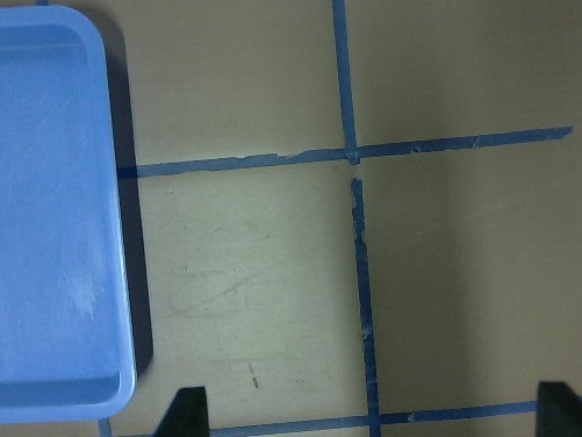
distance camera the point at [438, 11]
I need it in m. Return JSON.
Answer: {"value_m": 0.43}
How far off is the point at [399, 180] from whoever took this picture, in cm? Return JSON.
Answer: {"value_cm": 45}
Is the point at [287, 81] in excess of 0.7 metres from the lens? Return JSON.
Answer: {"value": false}
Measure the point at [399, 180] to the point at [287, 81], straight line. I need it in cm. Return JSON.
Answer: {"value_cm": 12}
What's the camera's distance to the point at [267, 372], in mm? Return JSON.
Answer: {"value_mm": 485}
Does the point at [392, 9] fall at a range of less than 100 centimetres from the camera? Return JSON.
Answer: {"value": true}
